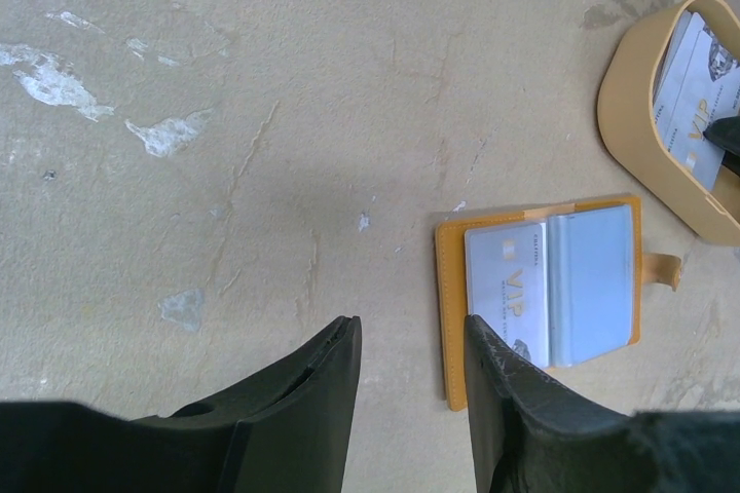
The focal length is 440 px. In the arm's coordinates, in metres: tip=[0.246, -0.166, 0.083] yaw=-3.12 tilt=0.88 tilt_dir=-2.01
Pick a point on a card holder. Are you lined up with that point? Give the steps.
Card holder: at (665, 264)
Where the gripper would land if it went straight down: (345, 292)
Gap right in the image: about 0.215 m
Gap up in the image: about 0.006 m
Image right, in the arm's axes = (cos(yaw), sin(yaw)) = (cos(-3.12), sin(-3.12)) = (-1.000, -0.022)
Image up, in the arm's axes = (-sin(yaw), cos(yaw)) = (0.022, -1.000)
Move = gap right * image right + gap up * image up = 0.215 * (-1.000, -0.022) + 0.006 * (0.022, -1.000) = (-0.215, -0.011) m
Goal = tip + move = (0.246, -0.166) + (-0.215, -0.011) = (0.031, -0.177) m
Length of the move = sqrt((-0.215)^2 + (-0.011)^2) = 0.215 m
Lined up (within 0.02 m)? 0.215 >= 0.02, so no
